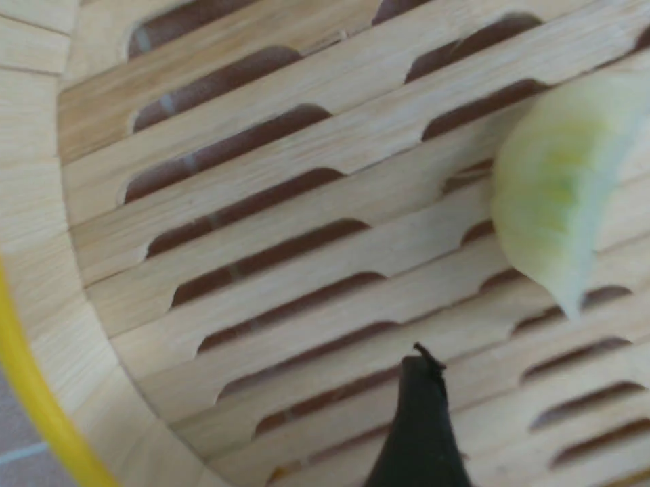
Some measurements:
* **the surface at 225,70 z-depth:** 6.0 in
* **lens-to-surface at 170,152 distance:** 6.1 in
* **the surface at 384,110–the surface at 170,152 distance:** 2.2 in
* **the surface at 384,110 depth (from camera):** 6.1 in
